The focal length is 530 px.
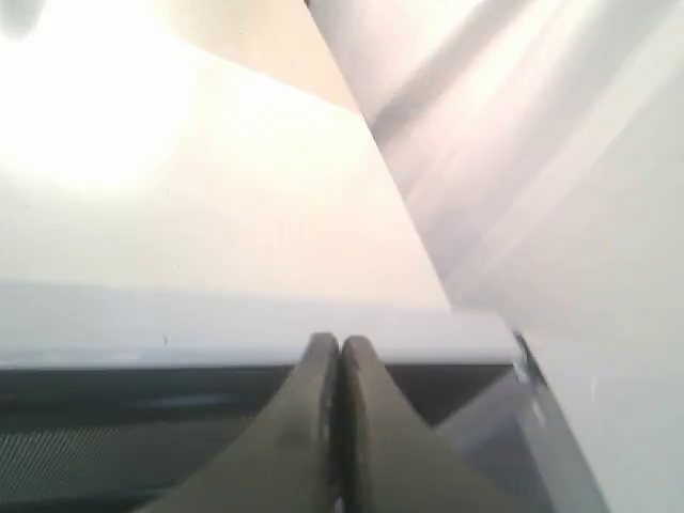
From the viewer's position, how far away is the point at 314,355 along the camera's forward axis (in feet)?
0.339

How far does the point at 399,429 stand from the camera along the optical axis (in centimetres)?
7.9

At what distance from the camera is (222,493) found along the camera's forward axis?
2.39 inches

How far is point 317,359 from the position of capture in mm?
101

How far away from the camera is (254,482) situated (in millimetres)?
64

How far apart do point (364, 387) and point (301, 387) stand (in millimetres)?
11

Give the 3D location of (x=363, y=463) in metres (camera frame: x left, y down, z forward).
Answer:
(-0.003, 0.031, 0.071)

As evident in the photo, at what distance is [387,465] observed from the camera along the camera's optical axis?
6.9 centimetres

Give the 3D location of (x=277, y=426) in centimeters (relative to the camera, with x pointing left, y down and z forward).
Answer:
(0.9, 2.8, 7.9)

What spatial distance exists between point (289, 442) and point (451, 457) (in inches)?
0.89

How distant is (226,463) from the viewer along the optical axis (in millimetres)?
68

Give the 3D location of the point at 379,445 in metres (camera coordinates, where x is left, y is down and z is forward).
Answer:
(-0.005, 0.030, 0.075)

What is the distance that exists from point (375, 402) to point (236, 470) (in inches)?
1.10

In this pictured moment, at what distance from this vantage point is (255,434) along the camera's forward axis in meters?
0.077

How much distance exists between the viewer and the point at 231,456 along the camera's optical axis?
70mm
